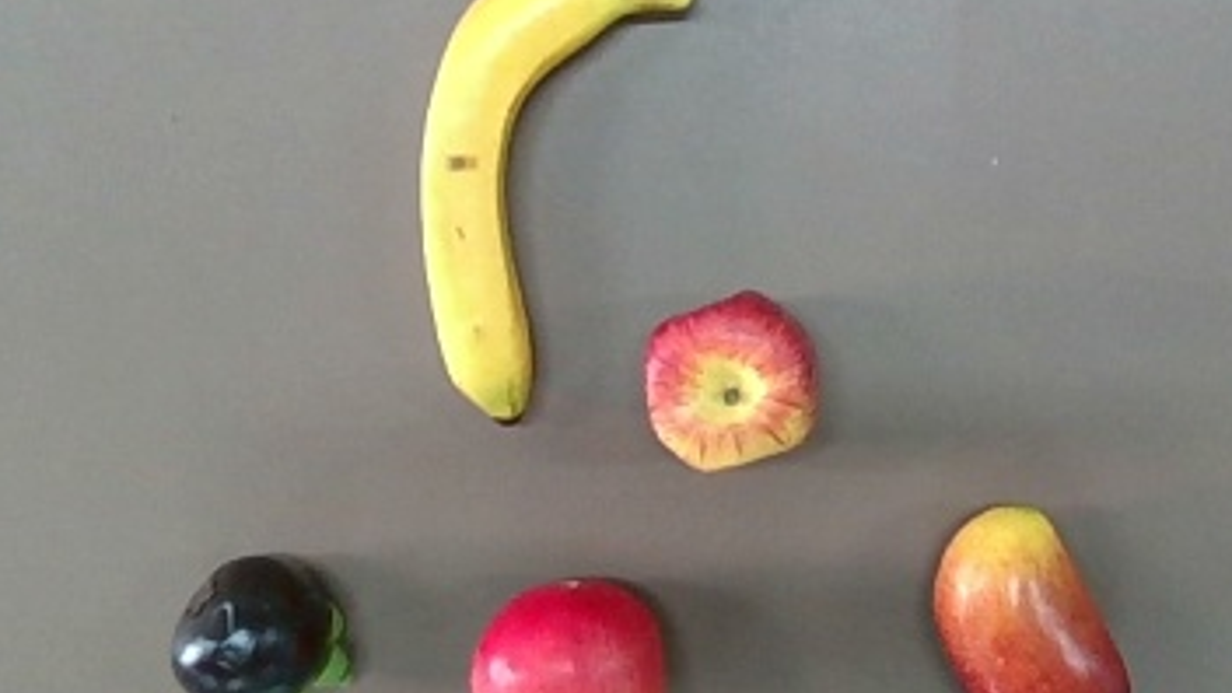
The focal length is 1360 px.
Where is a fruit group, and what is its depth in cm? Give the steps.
Location: (1027, 638)
Opposite edges: (963, 688), (1101, 620)
Span in pixels = √((1101 − 963)² + (688 − 620)²) = 154 px
Real span ≈ 6.0 cm
Distance from the camera = focal length × real span / span in pixels = 1360 × 6.0 / 154 = 53.0 cm
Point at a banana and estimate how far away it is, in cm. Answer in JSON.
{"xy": [551, 5], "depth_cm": 51.0}
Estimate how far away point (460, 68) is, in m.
0.51
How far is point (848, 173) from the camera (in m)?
0.55
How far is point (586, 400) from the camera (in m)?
0.56
